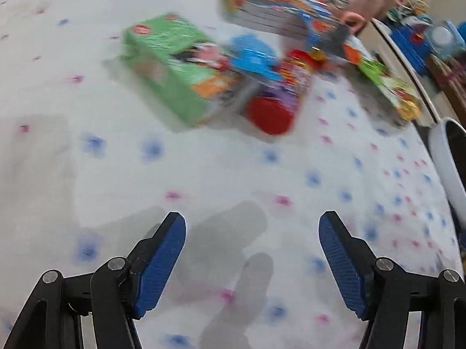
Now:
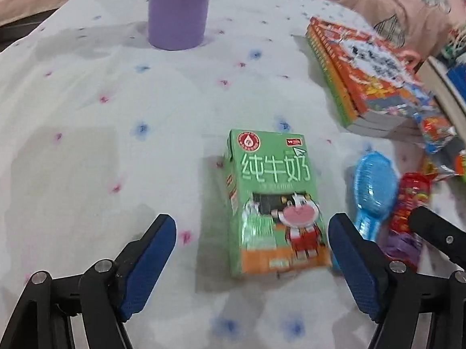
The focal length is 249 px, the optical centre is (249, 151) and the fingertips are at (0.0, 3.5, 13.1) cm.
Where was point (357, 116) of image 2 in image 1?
[238, 9]
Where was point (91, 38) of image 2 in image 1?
out of view
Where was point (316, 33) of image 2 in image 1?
out of view
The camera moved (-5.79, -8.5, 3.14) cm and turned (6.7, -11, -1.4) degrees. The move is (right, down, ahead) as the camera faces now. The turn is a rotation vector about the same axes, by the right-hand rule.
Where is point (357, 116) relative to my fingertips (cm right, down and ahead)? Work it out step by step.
Same point in image 1: (238, 9)
Lens distortion: too large to triangulate
Depth ≈ 20.0 cm
Right of the camera ≈ 9.4 cm
Down from the camera ≈ -3.1 cm
From the fingertips = (right, down, depth) - fingertips = (9.4, -3.1, 20.0) - (0.0, 3.5, 13.1) = (9.4, -6.6, 6.9) cm
Between the fingers? no
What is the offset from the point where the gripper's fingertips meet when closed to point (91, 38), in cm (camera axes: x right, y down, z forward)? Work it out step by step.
Same point in image 1: out of view, so can't triangulate
Depth ≈ 21.2 cm
Right of the camera ≈ -17.4 cm
Down from the camera ≈ -12.5 cm
From the fingertips = (right, down, depth) - fingertips = (-17.4, -12.5, 21.2) - (0.0, 3.5, 13.1) = (-17.4, -16.0, 8.1) cm
Between the fingers? no
